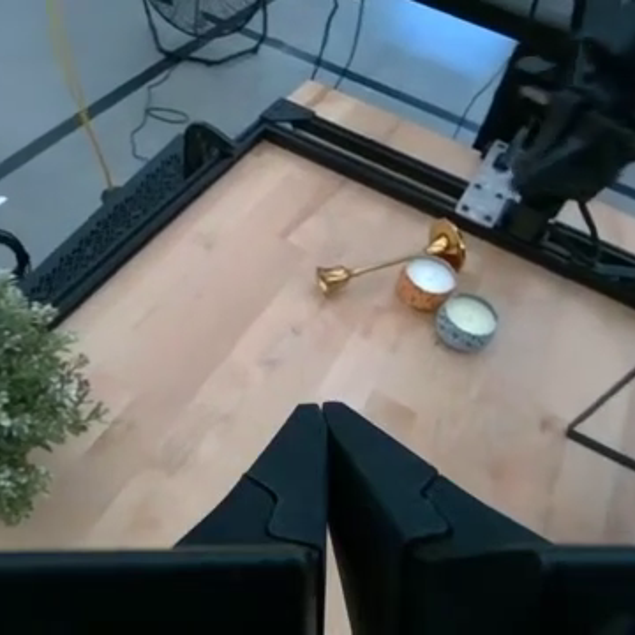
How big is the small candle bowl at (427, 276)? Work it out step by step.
Actual size ≈ 5.6 cm
Edge pixels: (405, 267), (446, 297)
Size in pixels = √((446 - 405)² + (297 - 267)²) = 51 px
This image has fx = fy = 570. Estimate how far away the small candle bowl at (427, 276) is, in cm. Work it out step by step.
Distance = focal length · actual size / size in pixels = 570 · 5.6 / 51 = 62.6 cm
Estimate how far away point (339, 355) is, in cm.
59.1
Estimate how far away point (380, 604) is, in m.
0.070
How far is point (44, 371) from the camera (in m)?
0.358
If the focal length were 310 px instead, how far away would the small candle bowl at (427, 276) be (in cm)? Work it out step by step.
Distance = focal length · actual size / size in pixels = 310 · 5.6 / 51 = 34.0 cm
